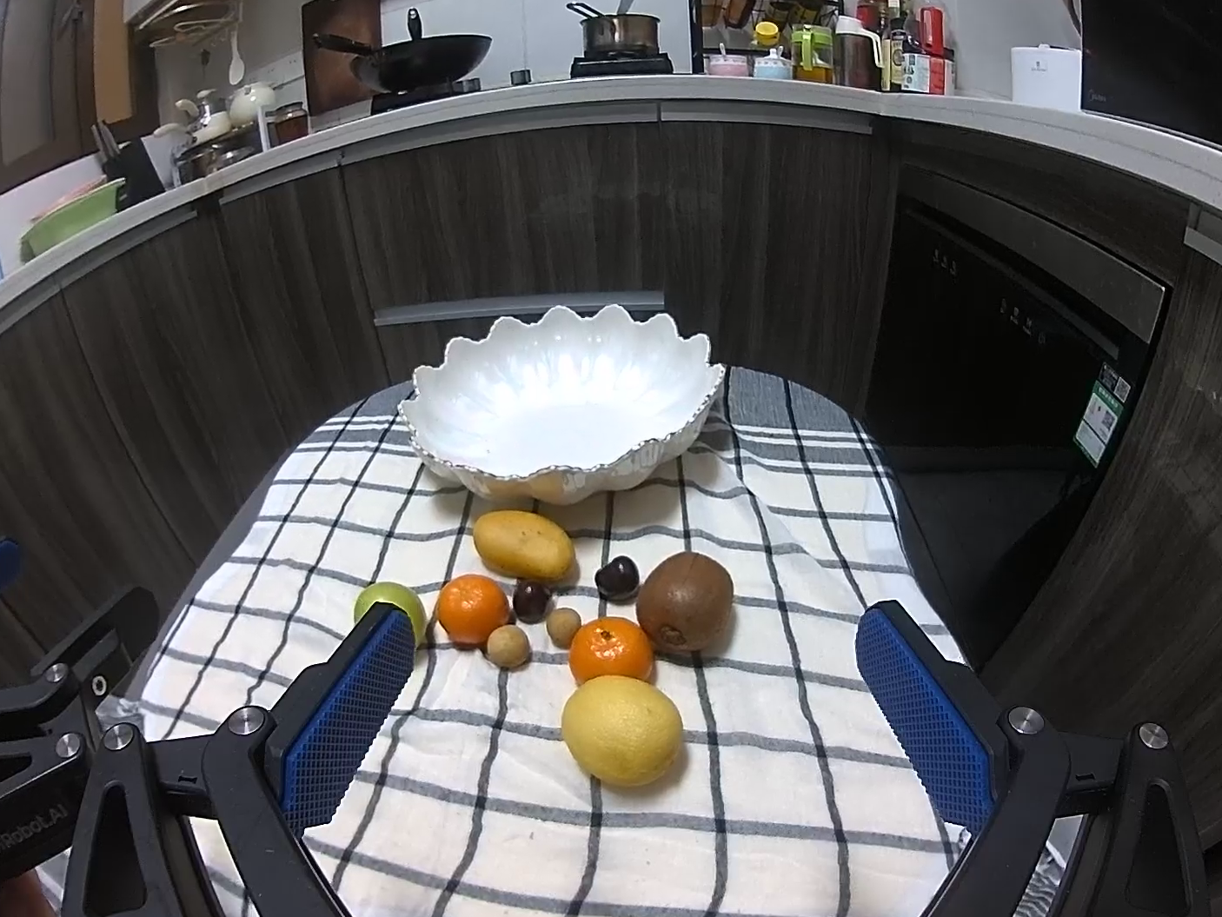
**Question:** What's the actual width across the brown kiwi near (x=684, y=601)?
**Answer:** ~5.5 cm

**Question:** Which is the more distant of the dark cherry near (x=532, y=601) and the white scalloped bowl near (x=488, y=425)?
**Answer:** the white scalloped bowl

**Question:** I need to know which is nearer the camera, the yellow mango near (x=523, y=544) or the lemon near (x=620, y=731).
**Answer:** the lemon

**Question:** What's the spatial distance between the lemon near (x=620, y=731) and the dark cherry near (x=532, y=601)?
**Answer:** ~12.6 cm

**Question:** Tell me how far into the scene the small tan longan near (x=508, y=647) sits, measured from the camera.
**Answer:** ~29.5 cm

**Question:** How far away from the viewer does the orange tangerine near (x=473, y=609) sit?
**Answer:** ~30.6 cm

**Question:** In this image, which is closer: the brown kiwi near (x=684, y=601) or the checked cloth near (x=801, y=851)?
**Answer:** the checked cloth

